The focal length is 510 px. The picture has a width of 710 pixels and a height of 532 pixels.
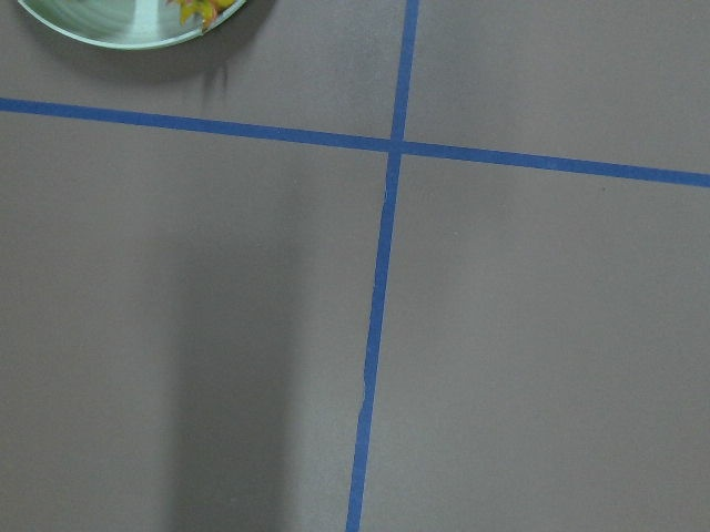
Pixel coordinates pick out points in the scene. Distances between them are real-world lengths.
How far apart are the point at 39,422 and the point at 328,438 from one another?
0.23m

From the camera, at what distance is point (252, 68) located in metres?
0.41

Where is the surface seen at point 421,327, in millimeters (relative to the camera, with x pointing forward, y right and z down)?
(401, 52, 50)

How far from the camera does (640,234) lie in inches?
15.94

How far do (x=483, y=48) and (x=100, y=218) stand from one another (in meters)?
0.33

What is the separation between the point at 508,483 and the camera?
39.8 cm

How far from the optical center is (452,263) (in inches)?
15.85

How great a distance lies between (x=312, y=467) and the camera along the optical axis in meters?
0.40

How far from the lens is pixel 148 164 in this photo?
40.2 centimetres

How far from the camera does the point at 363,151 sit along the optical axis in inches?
15.93

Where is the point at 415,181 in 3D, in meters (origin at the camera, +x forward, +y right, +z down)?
(0.404, 0.048, -0.066)

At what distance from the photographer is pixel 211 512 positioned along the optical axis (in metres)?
0.40

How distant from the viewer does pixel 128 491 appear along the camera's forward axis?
0.39 meters

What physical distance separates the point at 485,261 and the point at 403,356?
9.9cm

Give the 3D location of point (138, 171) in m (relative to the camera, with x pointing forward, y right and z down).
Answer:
(0.402, -0.171, -0.073)

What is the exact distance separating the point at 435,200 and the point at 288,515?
271 millimetres

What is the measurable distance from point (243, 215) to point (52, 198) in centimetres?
15.0

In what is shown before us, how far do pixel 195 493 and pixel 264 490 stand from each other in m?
0.05
